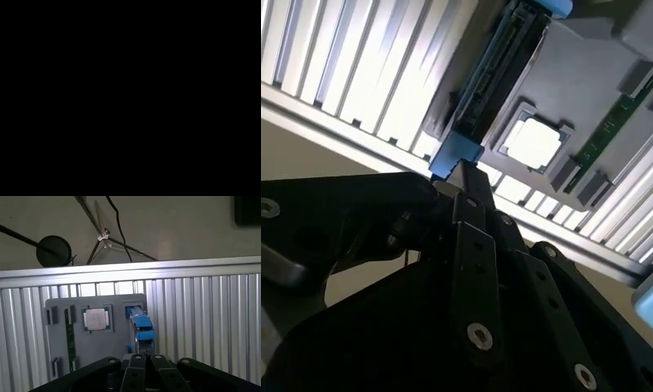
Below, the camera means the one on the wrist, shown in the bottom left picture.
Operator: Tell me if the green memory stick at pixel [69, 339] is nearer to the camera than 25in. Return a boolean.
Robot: True
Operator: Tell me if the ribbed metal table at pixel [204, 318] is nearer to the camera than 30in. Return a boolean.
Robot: True
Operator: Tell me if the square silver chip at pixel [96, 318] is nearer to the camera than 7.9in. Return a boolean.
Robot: False
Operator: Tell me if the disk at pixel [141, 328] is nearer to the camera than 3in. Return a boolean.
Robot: False
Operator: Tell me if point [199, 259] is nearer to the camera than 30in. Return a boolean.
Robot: True
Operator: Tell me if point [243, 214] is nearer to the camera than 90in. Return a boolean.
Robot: True
